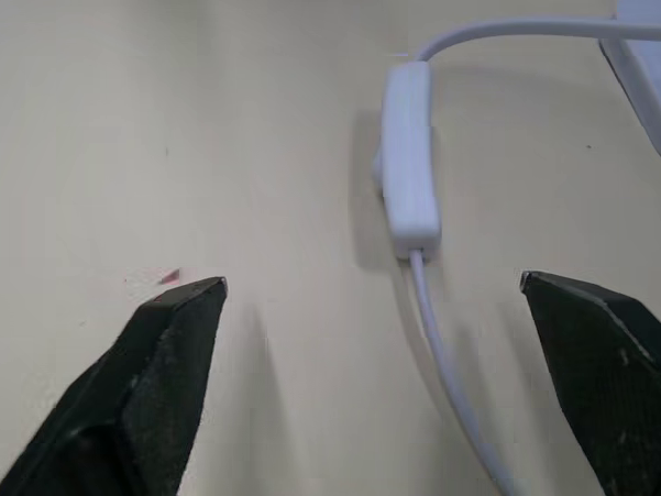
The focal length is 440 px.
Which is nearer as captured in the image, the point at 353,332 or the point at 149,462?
the point at 149,462

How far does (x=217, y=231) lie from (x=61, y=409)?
97mm

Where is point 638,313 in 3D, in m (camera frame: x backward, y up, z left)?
(-0.071, -0.011, -0.051)

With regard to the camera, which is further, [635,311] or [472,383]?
[472,383]

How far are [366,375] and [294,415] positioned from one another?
0.081ft

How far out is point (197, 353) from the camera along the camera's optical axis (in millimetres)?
83

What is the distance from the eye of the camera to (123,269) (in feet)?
0.474

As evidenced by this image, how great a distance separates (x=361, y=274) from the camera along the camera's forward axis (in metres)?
0.147

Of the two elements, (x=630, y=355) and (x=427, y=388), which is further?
(x=427, y=388)

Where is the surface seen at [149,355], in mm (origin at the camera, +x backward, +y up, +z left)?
(-64, -16, 27)

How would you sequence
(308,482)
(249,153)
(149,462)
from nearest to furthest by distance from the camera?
(149,462), (308,482), (249,153)

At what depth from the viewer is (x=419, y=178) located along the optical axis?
0.439 ft

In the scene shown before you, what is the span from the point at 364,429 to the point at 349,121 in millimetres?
116

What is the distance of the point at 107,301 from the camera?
140mm

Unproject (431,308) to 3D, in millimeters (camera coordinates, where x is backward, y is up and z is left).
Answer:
(-142, -20, -33)

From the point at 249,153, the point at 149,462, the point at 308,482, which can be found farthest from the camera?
the point at 249,153

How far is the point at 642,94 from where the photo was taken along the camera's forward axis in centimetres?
18.8

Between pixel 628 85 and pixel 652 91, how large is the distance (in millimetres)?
12

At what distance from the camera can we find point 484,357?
0.443 feet

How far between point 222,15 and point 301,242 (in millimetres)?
122

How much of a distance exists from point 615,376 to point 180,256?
4.94 inches

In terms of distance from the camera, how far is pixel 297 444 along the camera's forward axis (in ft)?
0.410

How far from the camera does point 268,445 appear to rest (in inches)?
4.89
